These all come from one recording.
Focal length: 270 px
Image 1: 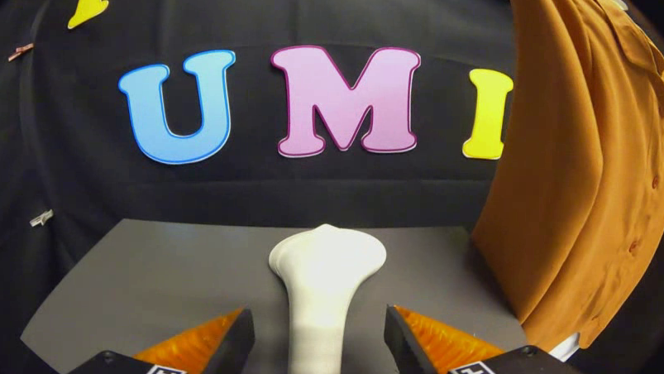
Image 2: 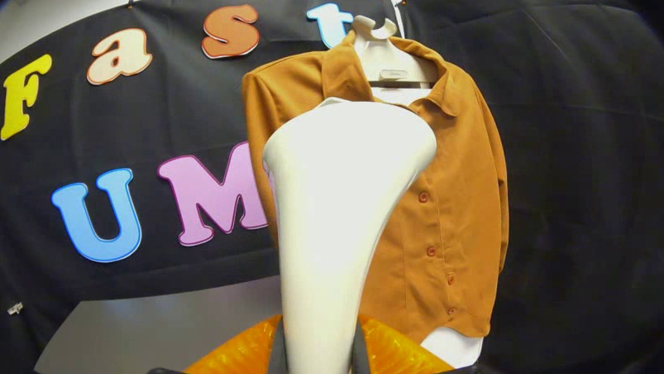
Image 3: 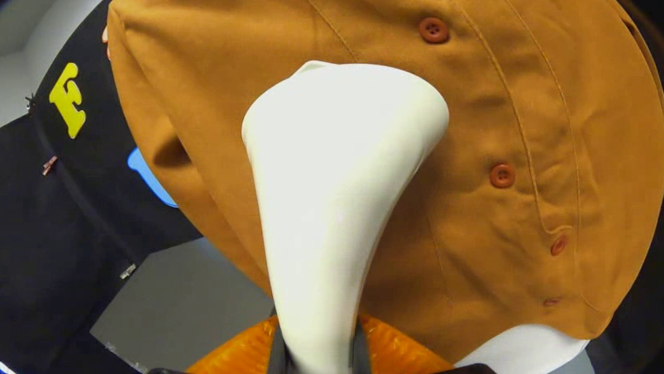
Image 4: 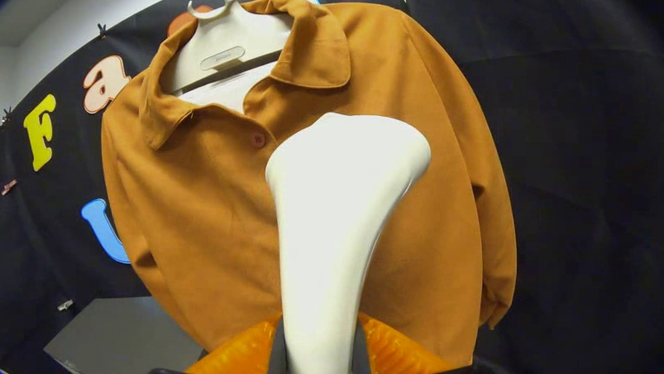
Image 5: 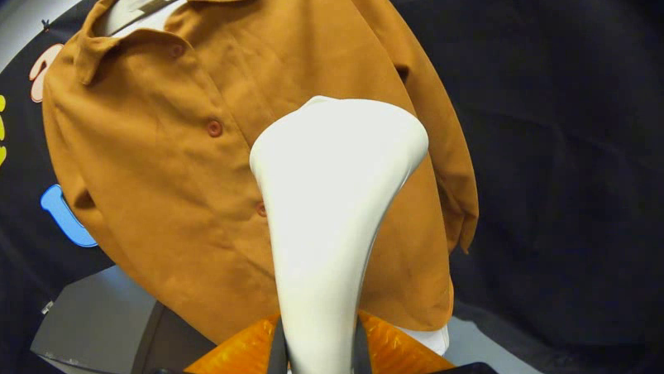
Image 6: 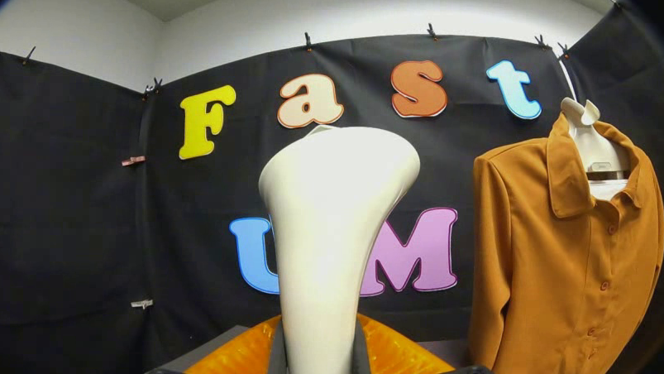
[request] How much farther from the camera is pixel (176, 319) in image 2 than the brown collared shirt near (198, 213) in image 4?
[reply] 89 millimeters
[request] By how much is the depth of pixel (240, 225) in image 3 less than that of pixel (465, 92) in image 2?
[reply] 239 millimeters
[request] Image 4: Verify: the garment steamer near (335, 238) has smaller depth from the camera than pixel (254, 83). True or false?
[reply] true
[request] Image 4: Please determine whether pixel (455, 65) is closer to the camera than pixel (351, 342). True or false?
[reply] false
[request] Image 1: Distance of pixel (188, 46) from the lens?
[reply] 509 millimeters
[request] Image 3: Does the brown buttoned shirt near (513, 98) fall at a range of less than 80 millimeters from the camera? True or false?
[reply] false
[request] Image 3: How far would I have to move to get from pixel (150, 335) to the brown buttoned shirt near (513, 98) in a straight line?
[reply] 513 millimeters
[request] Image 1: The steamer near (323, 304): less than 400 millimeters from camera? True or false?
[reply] true
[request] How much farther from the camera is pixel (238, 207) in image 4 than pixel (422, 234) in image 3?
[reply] 91 millimeters
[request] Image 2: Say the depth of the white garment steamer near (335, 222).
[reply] 118 millimeters
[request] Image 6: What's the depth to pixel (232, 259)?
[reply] 901 millimeters
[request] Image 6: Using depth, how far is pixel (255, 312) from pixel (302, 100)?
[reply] 909 millimeters
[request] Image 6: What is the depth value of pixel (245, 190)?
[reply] 928 millimeters
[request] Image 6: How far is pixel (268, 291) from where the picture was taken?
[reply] 865 millimeters
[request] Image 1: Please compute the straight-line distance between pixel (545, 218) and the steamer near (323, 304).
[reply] 198 millimeters
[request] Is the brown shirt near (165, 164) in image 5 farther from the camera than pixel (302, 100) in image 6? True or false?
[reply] false
